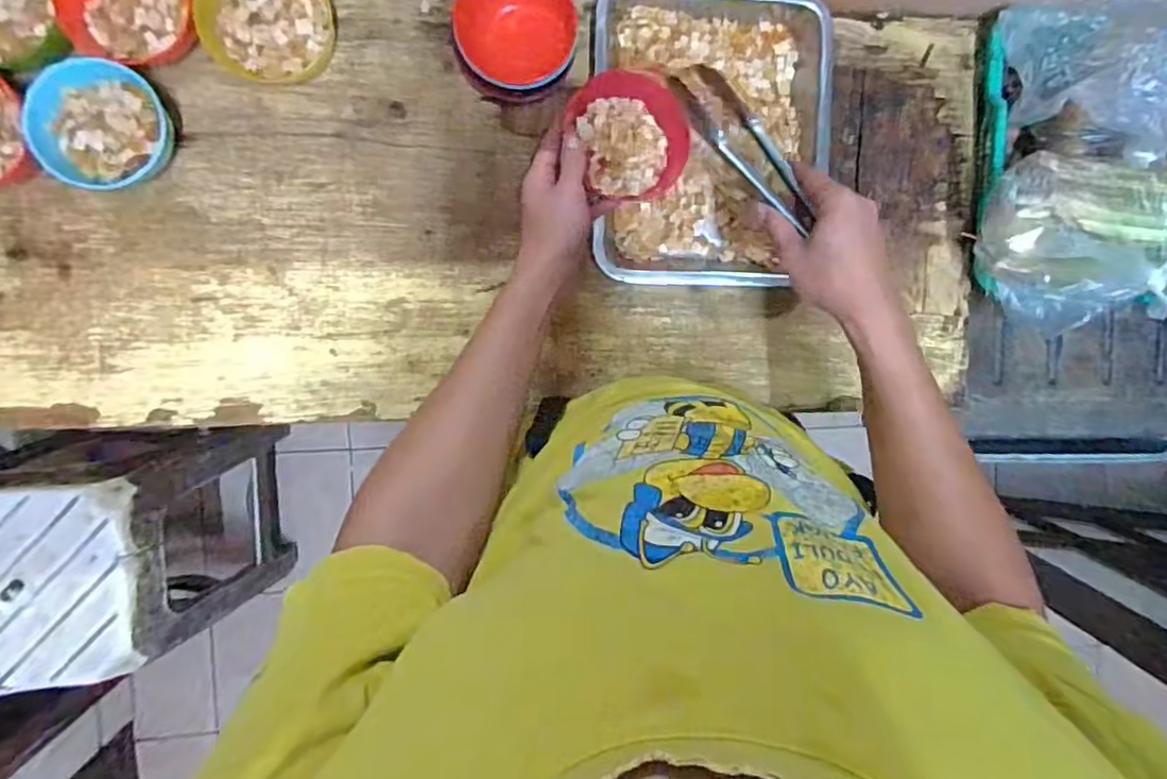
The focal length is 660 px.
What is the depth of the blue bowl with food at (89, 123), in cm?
61.8
